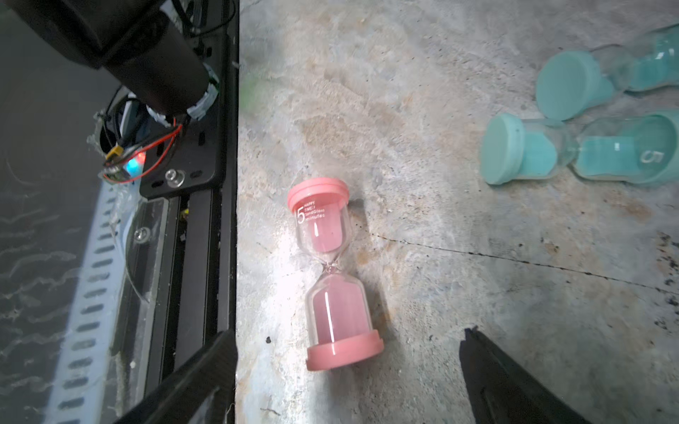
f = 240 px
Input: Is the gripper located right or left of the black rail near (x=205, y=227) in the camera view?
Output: right
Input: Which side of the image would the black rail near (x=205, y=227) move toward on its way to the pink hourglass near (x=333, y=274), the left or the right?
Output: right
